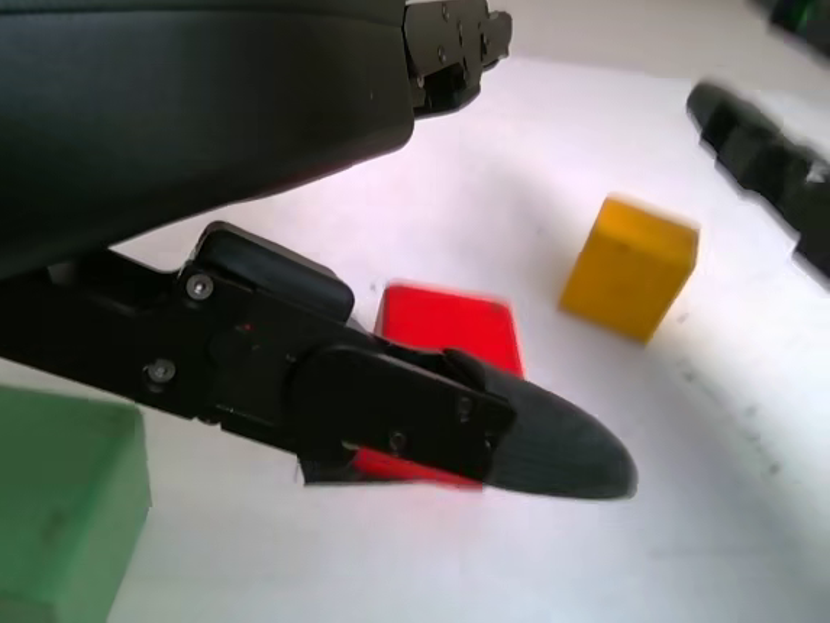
Operator: From the camera, how far is the green block at column 26, row 493 (cm)? Roughly is fine. Number only.
Robot: 11
Operator: Judging by the image, how wide do you think the yellow block at column 635, row 264 is (cm)? Roughly is fine. Number only.
Robot: 5
Operator: From where this photo was taken, how far away is the yellow block at column 635, row 264 (cm)? Roughly is fine. Number only.
Robot: 26
